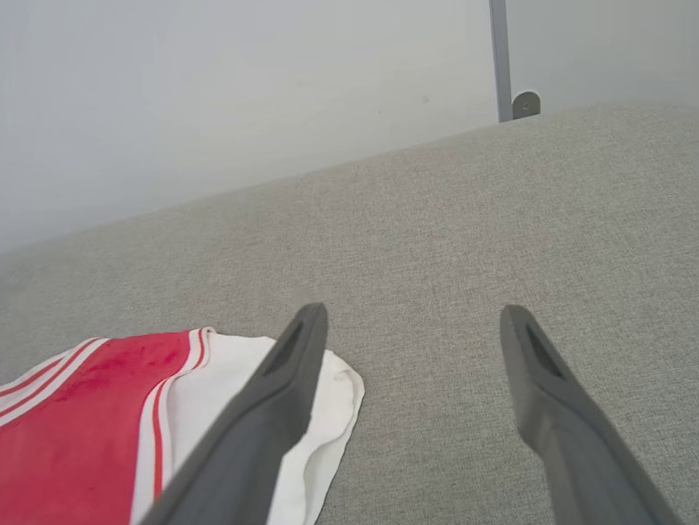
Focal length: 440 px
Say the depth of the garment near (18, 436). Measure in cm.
29.0 centimeters, roughly.
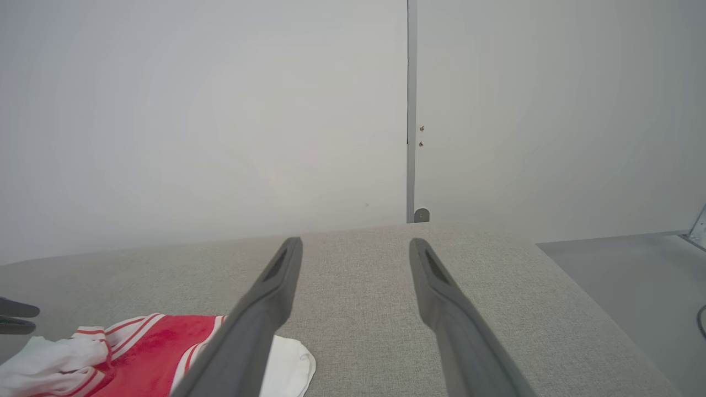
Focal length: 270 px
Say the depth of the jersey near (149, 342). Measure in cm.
28.0 centimeters, roughly.
